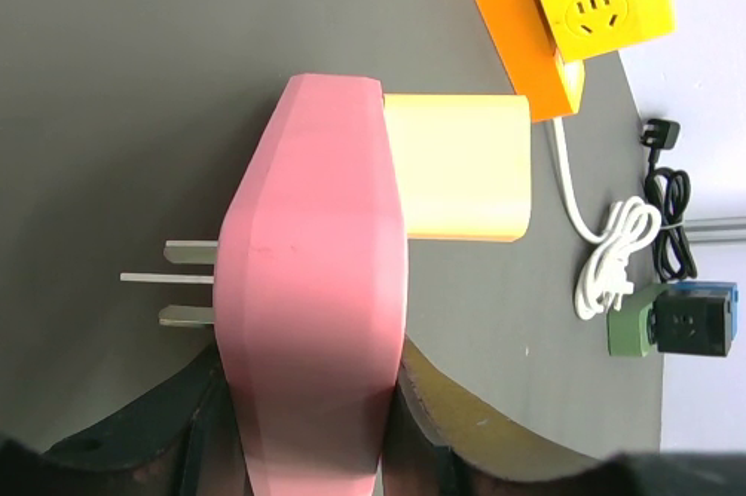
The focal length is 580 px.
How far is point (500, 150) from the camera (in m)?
0.167
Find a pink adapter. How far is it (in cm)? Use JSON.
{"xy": [315, 306], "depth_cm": 9.4}
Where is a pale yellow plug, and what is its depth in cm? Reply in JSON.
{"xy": [461, 167], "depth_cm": 16.6}
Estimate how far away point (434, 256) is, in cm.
29.2
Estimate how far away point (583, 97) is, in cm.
51.5
